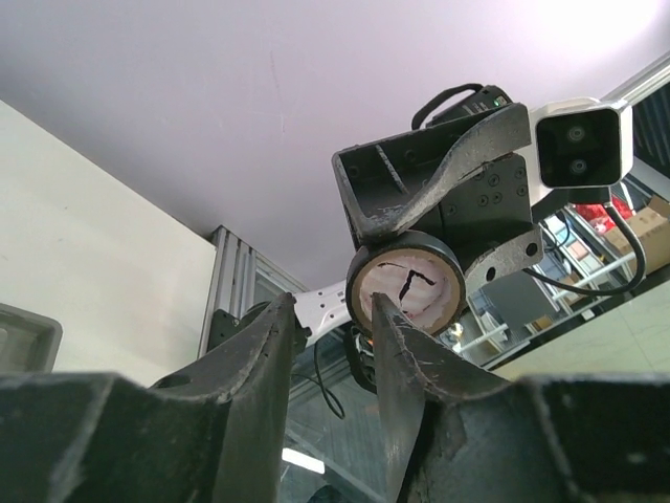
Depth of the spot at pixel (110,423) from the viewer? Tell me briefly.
The depth of the spot at pixel (110,423) is 3.6 cm.
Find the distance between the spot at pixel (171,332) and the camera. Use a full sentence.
The distance between the lens and the spot at pixel (171,332) is 55.4 cm.
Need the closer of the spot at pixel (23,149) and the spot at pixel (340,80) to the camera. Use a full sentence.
In the comparison between the spot at pixel (23,149) and the spot at pixel (340,80), the closer to the camera is the spot at pixel (23,149).
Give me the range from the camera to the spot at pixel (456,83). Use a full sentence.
The spot at pixel (456,83) is at a depth of 67.9 cm.
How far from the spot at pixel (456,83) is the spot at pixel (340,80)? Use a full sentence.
Between the spot at pixel (340,80) and the spot at pixel (456,83), the distance is 19.7 cm.
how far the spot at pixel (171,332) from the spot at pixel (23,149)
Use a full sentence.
The distance from the spot at pixel (171,332) to the spot at pixel (23,149) is 31.1 cm.
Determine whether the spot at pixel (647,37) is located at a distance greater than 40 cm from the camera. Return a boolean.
True
